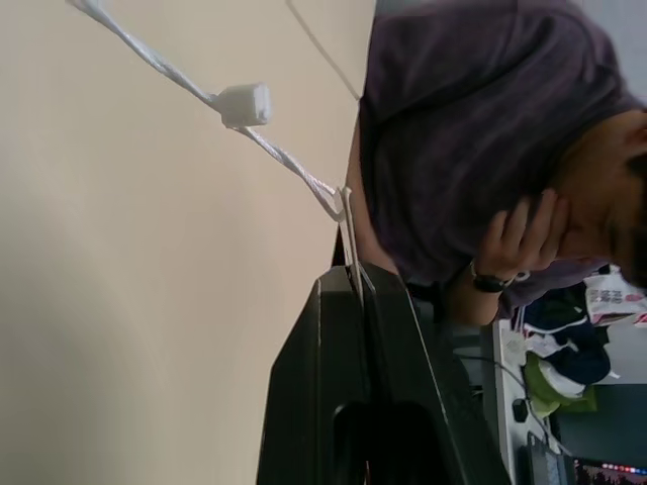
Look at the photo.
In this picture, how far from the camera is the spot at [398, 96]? It's 23 in away.
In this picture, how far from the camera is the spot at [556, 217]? It's 19 in away.
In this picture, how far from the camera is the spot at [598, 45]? It's 20 in away.
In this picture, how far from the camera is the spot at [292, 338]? It's 3 in away.
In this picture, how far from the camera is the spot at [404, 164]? It's 25 in away.
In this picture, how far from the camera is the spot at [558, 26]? It's 20 in away.
